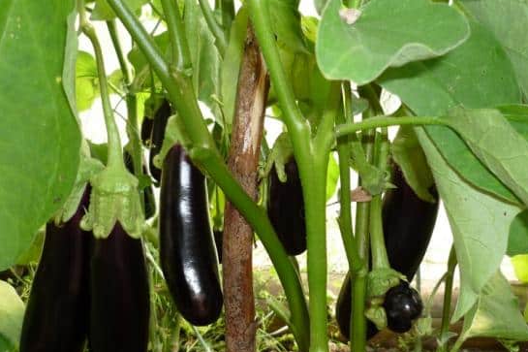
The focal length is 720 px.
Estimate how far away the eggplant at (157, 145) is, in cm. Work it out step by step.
Edges: (166, 99), (152, 177)
Actual size ≈ 8.7 cm
Size in pixels = √((166 − 152)² + (177 − 99)²) = 79 px
Depth = focal length × actual size ÷ size in pixels = 720 × 8.7 ÷ 79 = 79.3 cm
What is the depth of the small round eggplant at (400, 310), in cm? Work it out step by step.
Edges: (402, 280), (402, 333)
Actual size ≈ 4.4 cm
Size in pixels = 333 − 280 = 53 px
Depth = focal length × actual size ÷ size in pixels = 720 × 4.4 ÷ 53 = 59.8 cm
